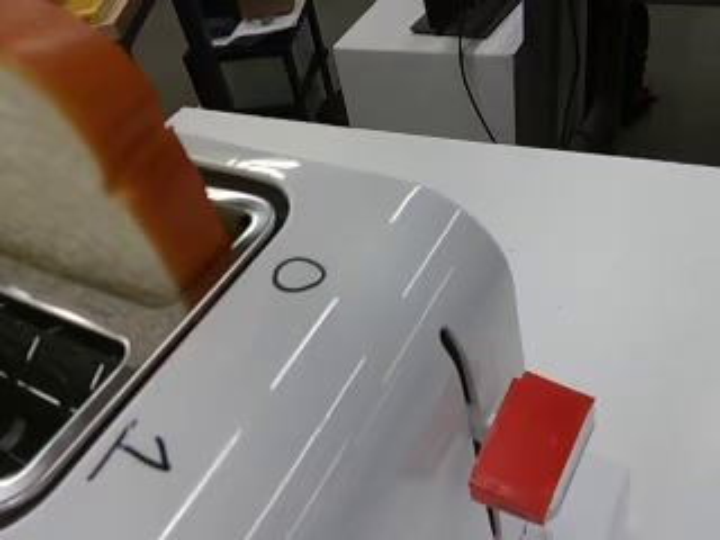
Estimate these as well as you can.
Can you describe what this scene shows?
A shiny toaster with handwritten marks on its top sits on a table, with a slice of bread sticking out of one slot and the other slot empty. A block-shaped lever is on its side. Behind the table are some dark furniture, a cabinet-like block and a hanging cable.
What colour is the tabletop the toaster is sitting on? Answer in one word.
White
Is the red lever at (x=529, y=446) less than 0.4m from the camera? Yes or no?
yes
Kindly provide the distance between the spot at pixel (x=5, y=482) and the red lever at (x=529, y=446).
0.112m
Based on this photo, what's the distance between the spot at pixel (x=617, y=466) and the spot at pixel (x=329, y=32)?
2.498m
Checking: how far is the spot at pixel (x=617, y=466) from my camera right now?
0.298m
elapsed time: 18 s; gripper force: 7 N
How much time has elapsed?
18 seconds have elapsed.
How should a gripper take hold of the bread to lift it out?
Pinch it gently and pull straight up.
